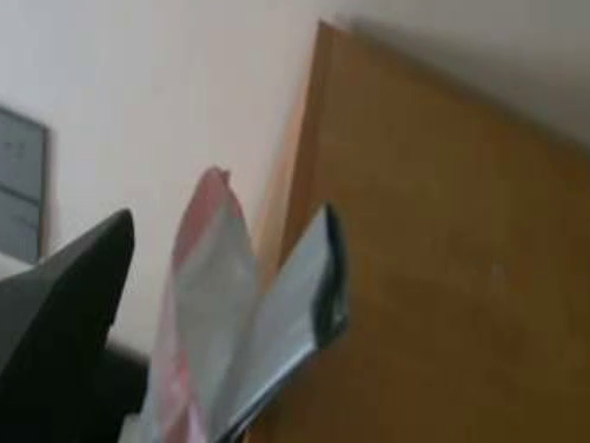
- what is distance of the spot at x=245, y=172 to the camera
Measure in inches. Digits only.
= 24.6
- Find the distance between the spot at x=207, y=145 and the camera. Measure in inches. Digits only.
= 24.2
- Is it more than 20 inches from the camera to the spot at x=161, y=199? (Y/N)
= Y.
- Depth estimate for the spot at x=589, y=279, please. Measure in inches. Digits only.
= 17.6
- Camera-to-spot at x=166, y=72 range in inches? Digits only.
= 22.6
